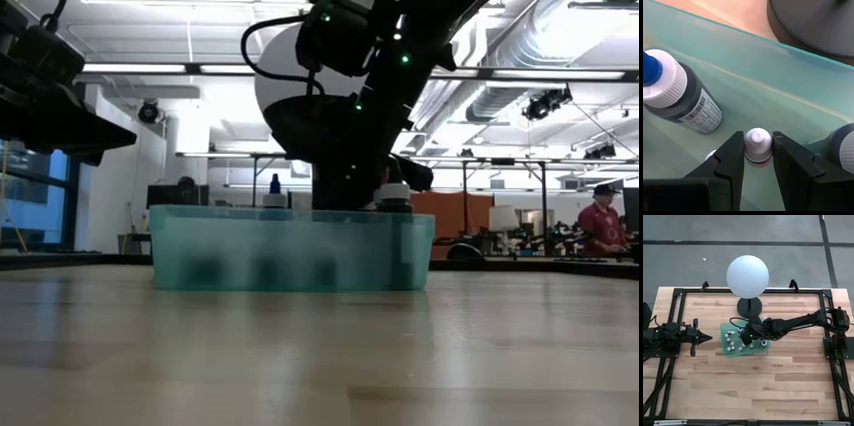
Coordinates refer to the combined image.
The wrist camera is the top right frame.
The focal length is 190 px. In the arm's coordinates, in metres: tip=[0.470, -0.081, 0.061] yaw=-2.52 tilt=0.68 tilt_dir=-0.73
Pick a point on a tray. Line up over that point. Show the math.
Tray: pixel (796, 88)
Going straight down, the gripper lands at: (760, 138)
Gap right in the picture ≈ 0.031 m
Gap up in the picture ≈ 0.055 m
Picture right, in the arm's axes = (cos(yaw), sin(yaw)) = (cos(-2.52), sin(-2.52)) = (-0.813, -0.582)
Picture up, in the arm's axes = (-sin(yaw), cos(yaw)) = (0.582, -0.813)
Move = gap right × picture right + gap up × picture up = 0.031 × (-0.813, -0.582) + 0.055 × (0.582, -0.813) = (0.007, -0.063) m
New position = tip + move = (0.470, -0.081) + (0.007, -0.063) = (0.477, -0.144) m
Distance to move = √(0.007² + (-0.063)²) = 0.063 m
Lined up to begin with (within 0.02 m)? 0.063 ≥ 0.02, so no
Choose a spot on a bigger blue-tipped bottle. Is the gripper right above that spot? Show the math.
Bigger blue-tipped bottle: pixel (662, 82)
Going straight down, the gripper lands at: (760, 138)
Gap right in the picture ≈ -0.042 m
Gap up in the picture ≈ 0.022 m
Picture right, in the arm's axes = (cos(yaw), sin(yaw)) = (cos(-2.52), sin(-2.52)) = (-0.813, -0.582)
Picture up, in the arm's axes = (-sin(yaw), cos(yaw)) = (0.582, -0.813)
Move = gap right × picture right + gap up × picture up = -0.042 × (-0.813, -0.582) + 0.022 × (0.582, -0.813) = (0.047, 0.007) m
New position = tip + move = (0.470, -0.081) + (0.047, 0.007) = (0.517, -0.074) m
Distance to move = √(0.047² + 0.007²) = 0.048 m
Lined up (within 0.02 m)? 0.048 ≥ 0.02, so no
